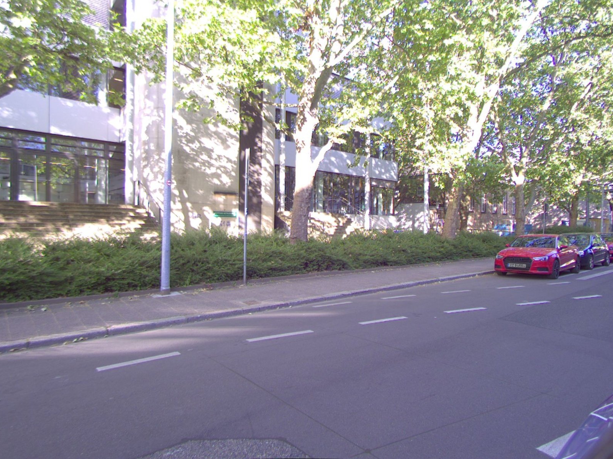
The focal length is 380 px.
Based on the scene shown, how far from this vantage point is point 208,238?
1010 centimetres

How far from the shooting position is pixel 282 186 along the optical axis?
21.4 meters

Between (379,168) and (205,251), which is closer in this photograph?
(205,251)

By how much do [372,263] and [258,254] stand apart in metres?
4.49

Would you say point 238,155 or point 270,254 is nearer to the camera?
point 270,254

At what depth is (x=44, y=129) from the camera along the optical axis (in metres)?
17.2

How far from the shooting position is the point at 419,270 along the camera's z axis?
12967 mm

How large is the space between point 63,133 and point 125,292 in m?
13.9

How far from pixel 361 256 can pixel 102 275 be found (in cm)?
787

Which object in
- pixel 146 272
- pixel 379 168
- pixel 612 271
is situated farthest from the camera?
pixel 379 168

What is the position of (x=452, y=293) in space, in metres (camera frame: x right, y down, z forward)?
(3.42, 1.45, 9.04)

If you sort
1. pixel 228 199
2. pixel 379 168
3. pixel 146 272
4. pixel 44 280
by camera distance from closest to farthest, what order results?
pixel 44 280
pixel 146 272
pixel 228 199
pixel 379 168

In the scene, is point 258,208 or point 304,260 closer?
point 304,260

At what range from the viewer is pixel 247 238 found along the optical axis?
11.4 meters

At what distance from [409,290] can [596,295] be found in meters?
4.11

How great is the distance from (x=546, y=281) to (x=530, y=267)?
113 cm

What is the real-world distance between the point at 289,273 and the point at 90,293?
4.86 m

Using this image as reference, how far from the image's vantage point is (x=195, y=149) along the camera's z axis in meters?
16.9

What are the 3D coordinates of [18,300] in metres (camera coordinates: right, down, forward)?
(-4.97, 1.18, 6.44)

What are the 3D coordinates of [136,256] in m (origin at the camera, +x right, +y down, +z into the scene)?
(-3.68, 0.57, 8.17)

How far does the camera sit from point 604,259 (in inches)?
641

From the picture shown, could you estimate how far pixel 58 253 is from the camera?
7610mm

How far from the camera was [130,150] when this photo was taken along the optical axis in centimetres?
1601
